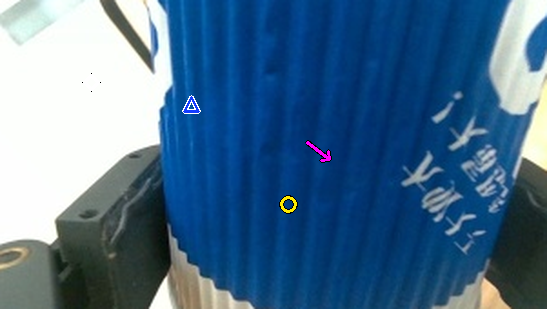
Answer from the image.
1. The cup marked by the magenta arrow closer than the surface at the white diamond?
yes
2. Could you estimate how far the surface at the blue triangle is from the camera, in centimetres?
6.3 centimeters
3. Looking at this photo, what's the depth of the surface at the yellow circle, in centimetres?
6.1 centimeters
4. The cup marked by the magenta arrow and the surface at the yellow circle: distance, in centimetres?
1.0 centimeters
